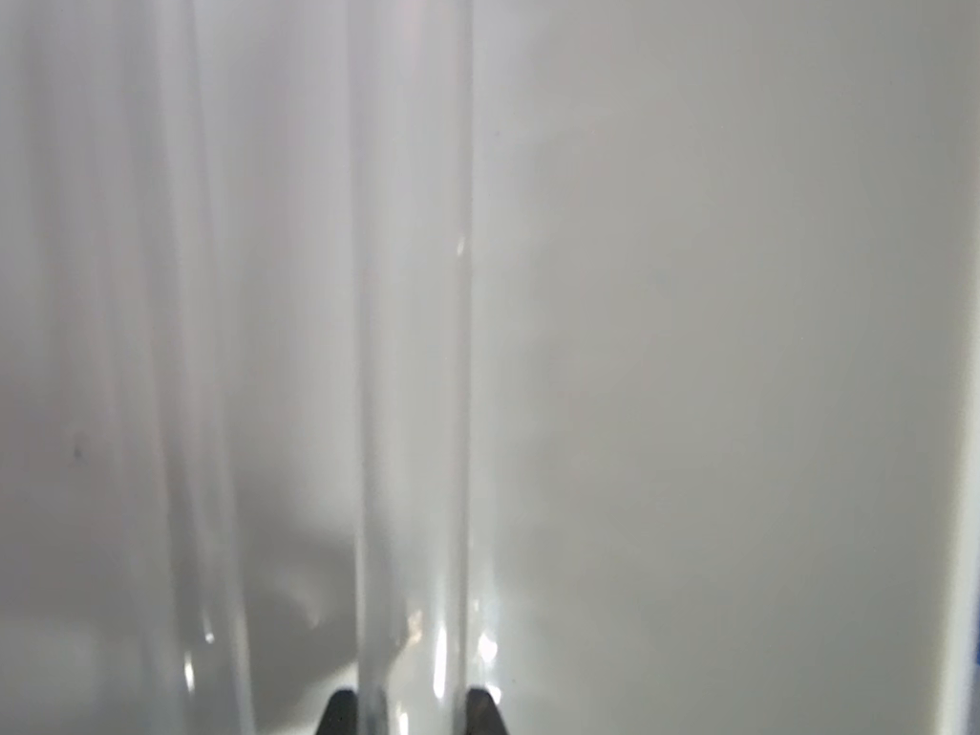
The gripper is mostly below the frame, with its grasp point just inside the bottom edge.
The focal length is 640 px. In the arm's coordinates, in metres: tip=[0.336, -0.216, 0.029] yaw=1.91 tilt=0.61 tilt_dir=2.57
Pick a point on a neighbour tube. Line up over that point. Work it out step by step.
Neighbour tube: at (199, 406)
Going straight down, the gripper lands at: (383, 703)
Gap right in the image ~ -0.026 m
Gap up in the image ~ 0.046 m
Image right, in the arm's axes = (cos(yaw), sin(yaw)) = (cos(1.91), sin(1.91)) = (-0.333, 0.943)
Image up, in the arm's axes = (-sin(yaw), cos(yaw)) = (-0.943, -0.333)
Move = gap right * image right + gap up * image up = -0.026 * (-0.333, 0.943) + 0.046 * (-0.943, -0.333) = (-0.035, -0.040) m
New position = tip + move = (0.336, -0.216) + (-0.035, -0.040) = (0.301, -0.256) m
Length of the move = sqrt((-0.035)**2 + (-0.040)**2) = 0.053 m
Already lined up (within 0.02 m)? 0.053 >= 0.02, so no
